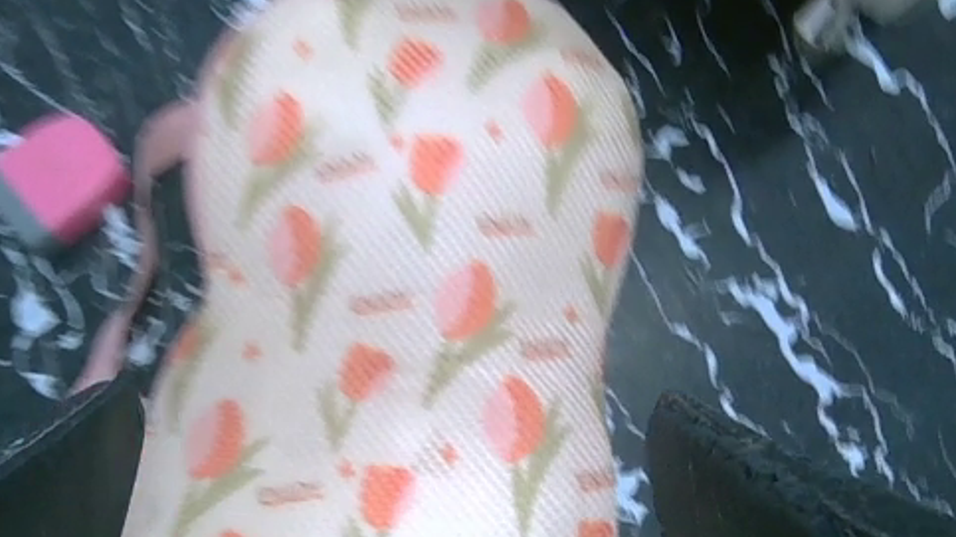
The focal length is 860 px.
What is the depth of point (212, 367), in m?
0.313
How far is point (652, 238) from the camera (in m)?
0.368
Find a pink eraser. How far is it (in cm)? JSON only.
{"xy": [56, 177], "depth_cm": 34.8}
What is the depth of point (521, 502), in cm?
29.3
